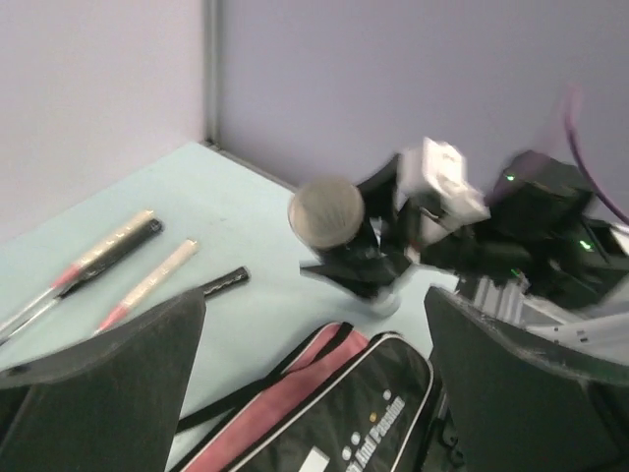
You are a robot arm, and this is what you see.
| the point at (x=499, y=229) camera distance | 0.319 meters |
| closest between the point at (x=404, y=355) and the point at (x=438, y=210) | The point at (x=438, y=210) |
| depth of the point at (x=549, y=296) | 0.343 meters |
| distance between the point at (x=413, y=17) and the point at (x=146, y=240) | 0.607 meters |
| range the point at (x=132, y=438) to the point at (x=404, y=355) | 0.563 meters |
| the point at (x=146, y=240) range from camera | 0.702 meters |
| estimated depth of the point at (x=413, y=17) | 0.639 meters |
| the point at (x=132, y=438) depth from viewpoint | 0.091 meters |
